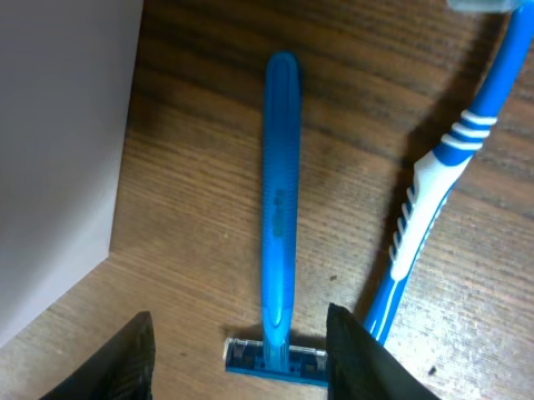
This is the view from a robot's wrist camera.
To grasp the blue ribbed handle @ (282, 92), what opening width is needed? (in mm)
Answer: Best guess: 11 millimeters.
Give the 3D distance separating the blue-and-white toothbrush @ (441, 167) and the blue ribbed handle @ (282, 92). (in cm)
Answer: Estimated: 5.0 centimeters.
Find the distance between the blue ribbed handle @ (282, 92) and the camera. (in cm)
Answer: Approximately 10.6 centimeters.
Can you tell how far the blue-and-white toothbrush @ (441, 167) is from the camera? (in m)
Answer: 0.102 meters from the camera.
